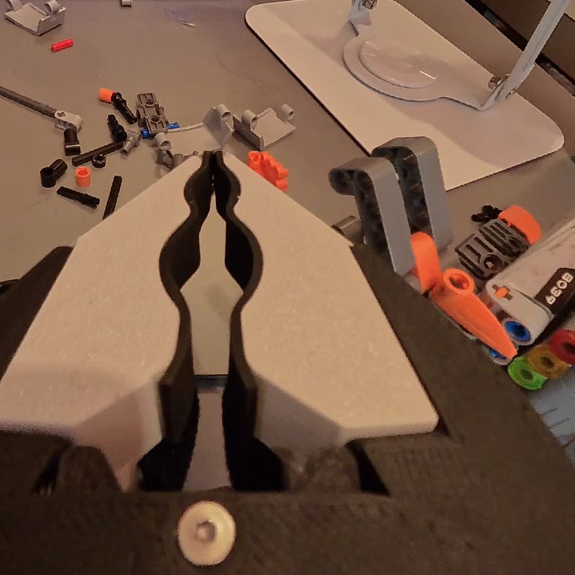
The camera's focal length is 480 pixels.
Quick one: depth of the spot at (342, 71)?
35 cm
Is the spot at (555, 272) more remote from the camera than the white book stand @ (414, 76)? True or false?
false
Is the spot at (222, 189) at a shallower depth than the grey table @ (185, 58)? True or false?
true
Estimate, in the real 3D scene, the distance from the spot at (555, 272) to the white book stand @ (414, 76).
27 cm
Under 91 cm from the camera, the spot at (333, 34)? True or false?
true
